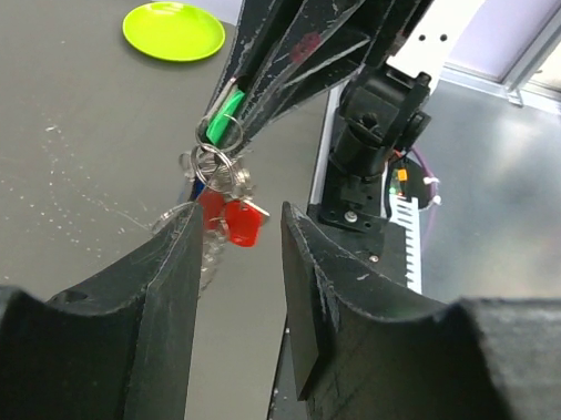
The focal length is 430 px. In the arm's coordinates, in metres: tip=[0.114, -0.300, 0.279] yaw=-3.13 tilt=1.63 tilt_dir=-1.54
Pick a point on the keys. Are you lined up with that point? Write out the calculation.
Keys: pixel (230, 214)
Going straight down, the gripper lands at: (191, 412)
Offset right in the picture ≈ -0.001 m
Offset up in the picture ≈ 0.013 m
Picture right, in the arm's axes = (cos(yaw), sin(yaw)) = (cos(-3.13), sin(-3.13)) = (-1.000, -0.012)
Picture up, in the arm's axes = (-sin(yaw), cos(yaw)) = (0.012, -1.000)
Move = offset right · picture right + offset up · picture up = -0.001 · (-1.000, -0.012) + 0.013 · (0.012, -1.000) = (0.001, -0.013) m
Goal = tip + move = (0.114, -0.300) + (0.001, -0.013) = (0.115, -0.313) m
Distance to move = √(0.001² + (-0.013)²) = 0.013 m
Lined up (within 0.02 m)? 0.013 < 0.02, so yes
